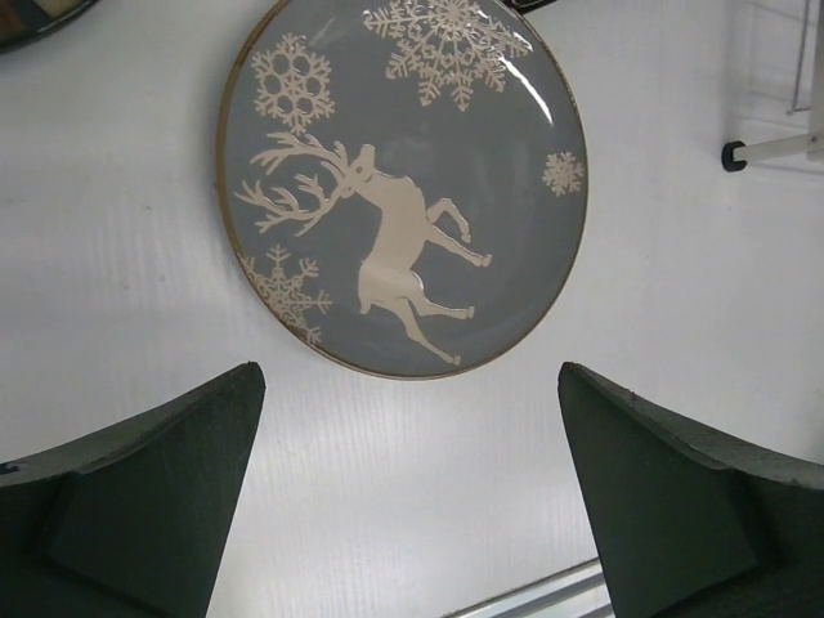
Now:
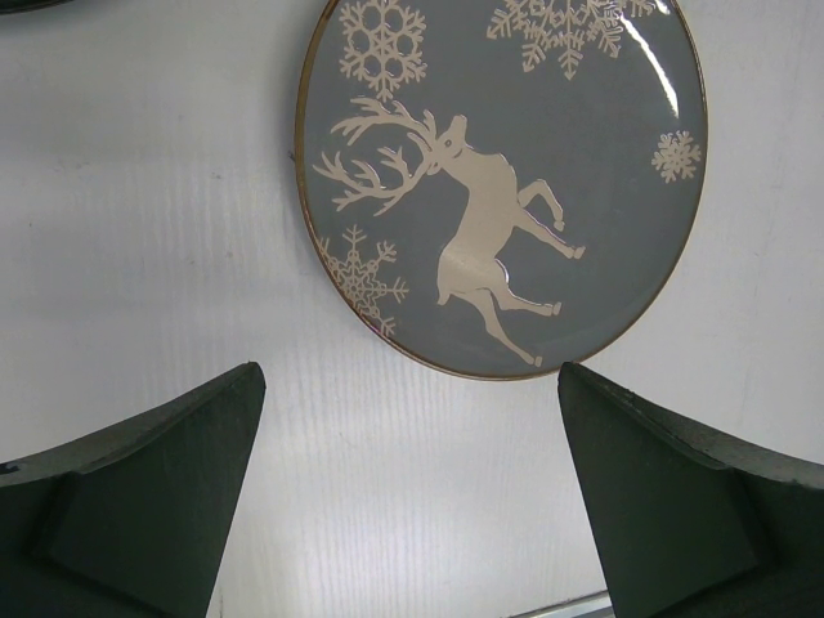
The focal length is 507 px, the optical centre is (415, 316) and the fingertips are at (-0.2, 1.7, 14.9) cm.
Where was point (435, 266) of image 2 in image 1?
[355, 279]
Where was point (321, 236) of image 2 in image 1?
[246, 255]
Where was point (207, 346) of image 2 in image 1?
[145, 367]
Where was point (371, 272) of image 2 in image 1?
[295, 286]
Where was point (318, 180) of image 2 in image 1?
[241, 206]
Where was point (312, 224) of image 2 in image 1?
[236, 245]
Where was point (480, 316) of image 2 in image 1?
[401, 322]
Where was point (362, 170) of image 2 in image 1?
[281, 196]
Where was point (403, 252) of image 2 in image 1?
[324, 268]
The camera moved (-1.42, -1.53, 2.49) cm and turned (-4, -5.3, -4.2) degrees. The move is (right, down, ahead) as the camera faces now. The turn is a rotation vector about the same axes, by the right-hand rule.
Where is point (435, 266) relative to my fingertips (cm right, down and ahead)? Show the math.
Same point in image 1: (355, 279)
Lens distortion: small
Corrected for the turn = (355, 279) rotated by (4, 5.3, 4.2) degrees = (406, 241)
Disparity in x = 406 - 435 = -29 px
Pixels from centre = 406 - 415 = -9 px
Depth = (focal length * move right - pixels from centre * move ahead) / disparity = (507 * (-1.42) - (-9) * 2.49) / (-29) = (-719.94 - (-22.41)) / (-29) = -697.53 / (-29) = 24.1 cm
Right of the camera = (x - centre x) * depth / focal length = (435 - 415) * 24.1 / 507 = 1.0 cm
Down from the camera = (y - centre y) * depth / focal length = (266 - 316) * 24.1 / 507 = -2.4 cm
From the fingertips = (right, down, depth) - fingertips = (1.0, -2.4, 24.1) - (-0.2, 1.7, 14.9) = (1.2, -4.1, 9.2) cm
Between the fingers? no
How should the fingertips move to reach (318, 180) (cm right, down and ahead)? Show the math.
Same point in image 1: (241, 206)
Lens distortion: small, but the shift is too small to rely on once the turn is undone
Estimated depth: about 20.6 cm
Right of the camera = (x - centre x) * depth / focal length = (318 - 415) * 20.6 / 507 = -3.9 cm
Down from the camera = (y - centre y) * depth / focal length = (180 - 316) * 20.6 / 507 = -5.5 cm
From the fingertips = (right, down, depth) - fingertips = (-3.9, -5.5, 20.6) - (-0.2, 1.7, 14.9) = (-3.7, -7.2, 5.7) cm
Between the fingers? no
